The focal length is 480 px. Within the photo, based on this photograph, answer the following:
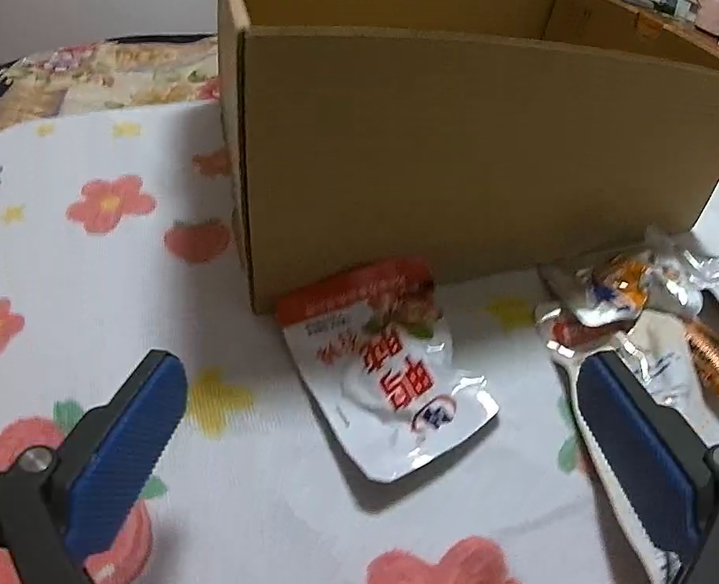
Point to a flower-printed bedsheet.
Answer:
(266, 561)

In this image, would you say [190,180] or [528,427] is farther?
[190,180]

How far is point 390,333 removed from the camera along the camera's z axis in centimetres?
18.9

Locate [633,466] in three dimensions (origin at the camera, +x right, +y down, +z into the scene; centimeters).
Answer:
(5.2, 3.6, 7.9)

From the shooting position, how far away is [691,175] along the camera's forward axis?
0.235 m

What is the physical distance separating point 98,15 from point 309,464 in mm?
2110

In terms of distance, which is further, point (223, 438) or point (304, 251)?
point (304, 251)

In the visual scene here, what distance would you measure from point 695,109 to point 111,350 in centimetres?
30.2

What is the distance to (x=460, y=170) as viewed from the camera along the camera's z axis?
177mm

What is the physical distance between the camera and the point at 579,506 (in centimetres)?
15.5

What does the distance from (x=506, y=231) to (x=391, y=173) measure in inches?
2.93

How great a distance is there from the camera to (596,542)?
14.4cm

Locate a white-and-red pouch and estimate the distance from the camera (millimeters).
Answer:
[391,389], 174 millimeters

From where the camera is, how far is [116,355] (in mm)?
183

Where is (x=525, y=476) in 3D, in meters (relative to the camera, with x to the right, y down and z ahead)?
(0.060, 0.071, 0.165)

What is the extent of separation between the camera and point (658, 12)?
4.297 ft

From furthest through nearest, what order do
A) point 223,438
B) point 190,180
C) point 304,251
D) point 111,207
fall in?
point 190,180
point 111,207
point 304,251
point 223,438

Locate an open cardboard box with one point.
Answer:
(470, 138)

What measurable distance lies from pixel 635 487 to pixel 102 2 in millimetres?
2174

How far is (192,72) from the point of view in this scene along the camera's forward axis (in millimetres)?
1014
